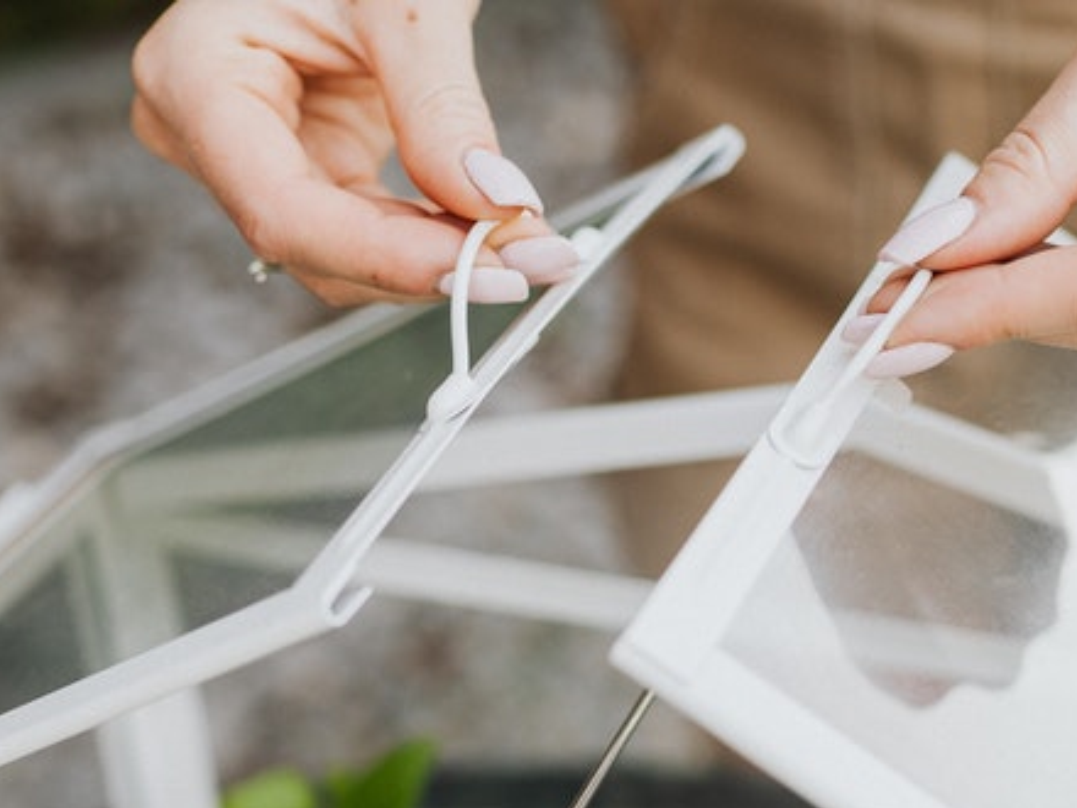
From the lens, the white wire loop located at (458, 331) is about 52.2cm away.
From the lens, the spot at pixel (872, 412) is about 51.8cm away.
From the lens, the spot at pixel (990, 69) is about 78.3cm away.
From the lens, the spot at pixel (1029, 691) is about 48.6cm away.
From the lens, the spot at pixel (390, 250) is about 56.5cm away.
